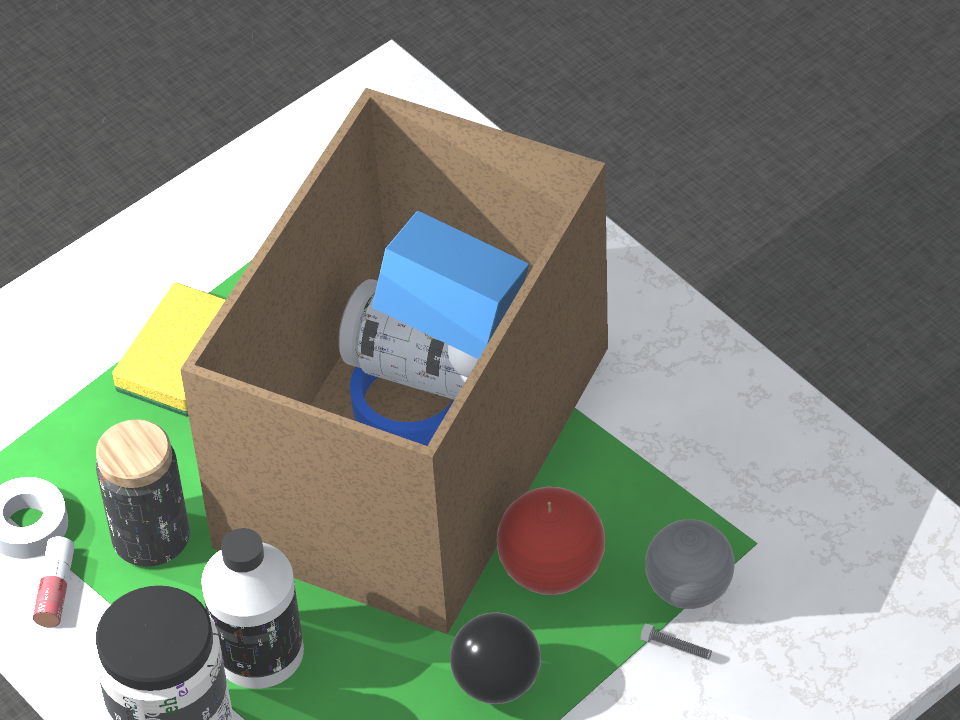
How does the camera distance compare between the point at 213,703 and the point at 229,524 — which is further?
the point at 229,524

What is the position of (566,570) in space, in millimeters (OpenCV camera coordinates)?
(64, 156, 2419)

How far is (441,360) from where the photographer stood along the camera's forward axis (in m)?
2.497

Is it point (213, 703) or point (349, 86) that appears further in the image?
point (349, 86)

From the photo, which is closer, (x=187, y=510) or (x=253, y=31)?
(x=187, y=510)

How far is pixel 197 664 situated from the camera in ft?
7.468

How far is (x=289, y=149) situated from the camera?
2766mm

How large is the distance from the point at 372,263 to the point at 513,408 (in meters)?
0.252

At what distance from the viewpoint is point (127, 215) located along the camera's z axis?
2.727m

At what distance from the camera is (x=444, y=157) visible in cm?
251.2

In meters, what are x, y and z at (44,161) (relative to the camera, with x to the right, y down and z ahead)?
(-0.484, -0.221, 3.636)

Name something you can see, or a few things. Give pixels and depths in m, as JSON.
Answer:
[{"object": "sponge", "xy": [166, 348], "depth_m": 2.602}]

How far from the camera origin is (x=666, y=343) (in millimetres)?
2617

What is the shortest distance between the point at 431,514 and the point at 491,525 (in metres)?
0.141

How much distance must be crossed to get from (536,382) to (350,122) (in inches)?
9.58

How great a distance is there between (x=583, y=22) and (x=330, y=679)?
1469mm

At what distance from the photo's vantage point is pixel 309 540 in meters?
2.435

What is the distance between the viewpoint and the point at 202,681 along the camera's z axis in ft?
7.503
